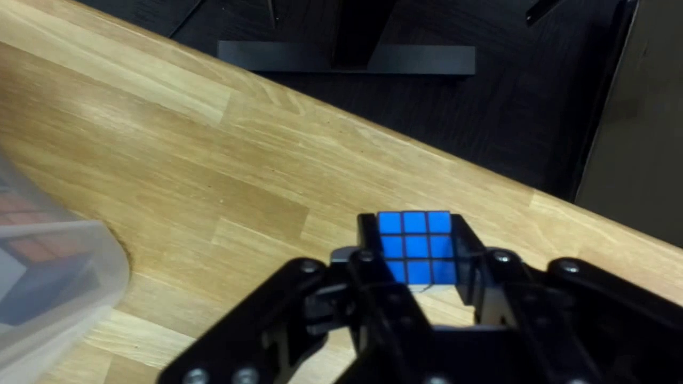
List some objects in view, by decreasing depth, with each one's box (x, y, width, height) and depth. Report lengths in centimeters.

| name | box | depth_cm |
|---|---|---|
| black metal stand | [217, 0, 258, 75] | 67.2 |
| translucent plastic container | [0, 157, 129, 227] | 19.1 |

